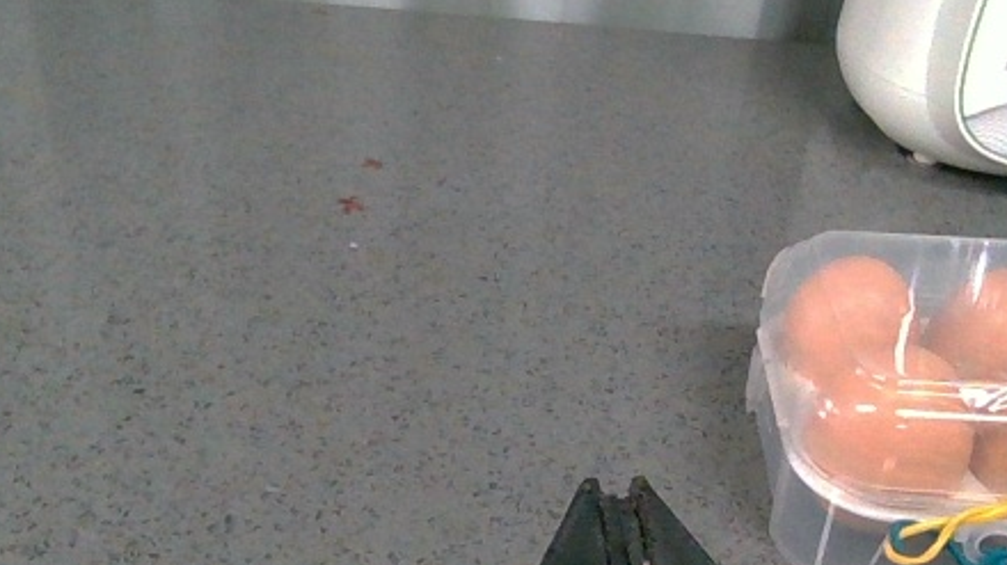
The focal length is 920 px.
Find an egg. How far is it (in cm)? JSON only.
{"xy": [847, 312], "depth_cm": 26.1}
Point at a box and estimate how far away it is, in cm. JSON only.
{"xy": [939, 376], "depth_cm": 23.2}
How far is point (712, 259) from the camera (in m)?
0.403
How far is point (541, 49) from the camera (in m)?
0.663
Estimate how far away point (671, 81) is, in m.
0.615
